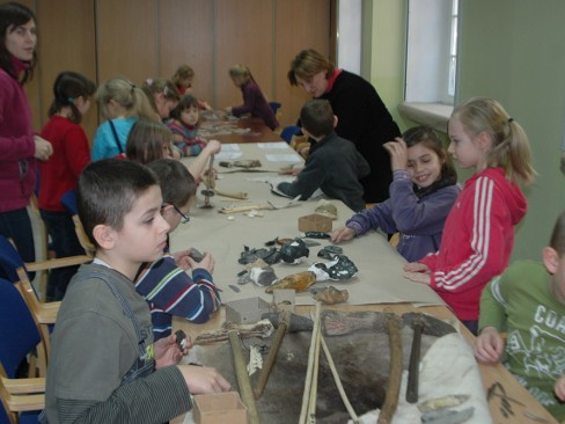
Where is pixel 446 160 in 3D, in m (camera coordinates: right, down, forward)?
(0.71, -0.22, 2.97)

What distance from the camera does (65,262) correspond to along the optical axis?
345cm

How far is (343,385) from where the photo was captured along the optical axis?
5.15 ft

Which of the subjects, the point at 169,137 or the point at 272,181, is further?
the point at 272,181

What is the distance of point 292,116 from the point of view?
1050 centimetres

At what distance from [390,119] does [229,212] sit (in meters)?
1.59

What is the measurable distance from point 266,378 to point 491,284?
850 mm

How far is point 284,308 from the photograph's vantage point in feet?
6.64

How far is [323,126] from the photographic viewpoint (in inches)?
150

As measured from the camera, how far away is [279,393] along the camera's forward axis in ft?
5.08

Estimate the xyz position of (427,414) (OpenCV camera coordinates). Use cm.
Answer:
(31, 43, 144)

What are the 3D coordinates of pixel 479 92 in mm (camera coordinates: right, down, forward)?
(1428, -868, 4984)

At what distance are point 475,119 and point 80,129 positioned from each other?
2.50m

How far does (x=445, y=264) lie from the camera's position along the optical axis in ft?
8.25

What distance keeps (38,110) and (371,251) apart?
841 cm

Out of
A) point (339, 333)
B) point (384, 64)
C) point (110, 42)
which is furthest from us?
point (110, 42)

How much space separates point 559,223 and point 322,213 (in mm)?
1391

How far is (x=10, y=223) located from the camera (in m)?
3.30

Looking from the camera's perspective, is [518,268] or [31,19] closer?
[518,268]

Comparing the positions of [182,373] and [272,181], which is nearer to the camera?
[182,373]

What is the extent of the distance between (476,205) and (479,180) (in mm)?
97

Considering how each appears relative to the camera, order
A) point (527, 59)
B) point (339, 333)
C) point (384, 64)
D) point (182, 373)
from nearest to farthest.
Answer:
point (182, 373) < point (339, 333) < point (527, 59) < point (384, 64)

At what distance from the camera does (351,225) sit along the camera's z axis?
115 inches
